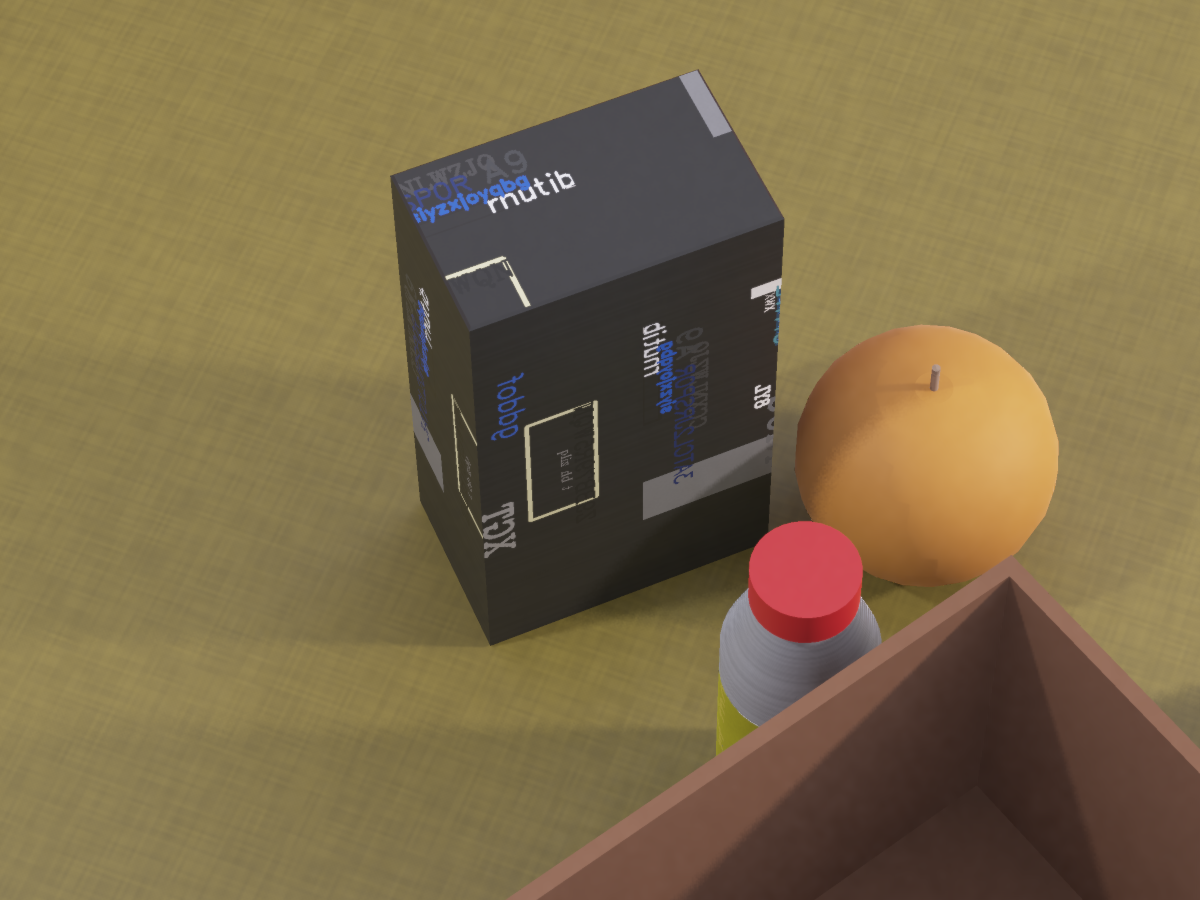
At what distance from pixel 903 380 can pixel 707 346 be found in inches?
3.01

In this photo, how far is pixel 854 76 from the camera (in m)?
1.246

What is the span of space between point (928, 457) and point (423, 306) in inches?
6.13

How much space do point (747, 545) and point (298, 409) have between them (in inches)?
5.86

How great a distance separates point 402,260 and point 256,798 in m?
0.171

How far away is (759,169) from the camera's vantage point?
48.23 inches

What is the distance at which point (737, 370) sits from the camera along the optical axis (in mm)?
1060

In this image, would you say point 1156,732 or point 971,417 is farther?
point 971,417

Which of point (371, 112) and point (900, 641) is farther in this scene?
point (371, 112)

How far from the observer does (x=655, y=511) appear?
1.103 m

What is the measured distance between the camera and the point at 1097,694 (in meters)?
0.992

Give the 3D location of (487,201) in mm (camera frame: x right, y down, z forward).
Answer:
(-30, -67, 1012)

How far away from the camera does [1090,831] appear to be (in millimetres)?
1044

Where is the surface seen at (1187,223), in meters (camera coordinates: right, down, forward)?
(0.189, -0.073, 1.211)

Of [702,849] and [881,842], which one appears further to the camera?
[881,842]

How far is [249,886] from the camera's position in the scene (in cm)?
108.4

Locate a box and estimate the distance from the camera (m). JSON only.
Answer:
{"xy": [591, 352], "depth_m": 1.022}

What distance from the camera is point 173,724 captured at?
3.652ft
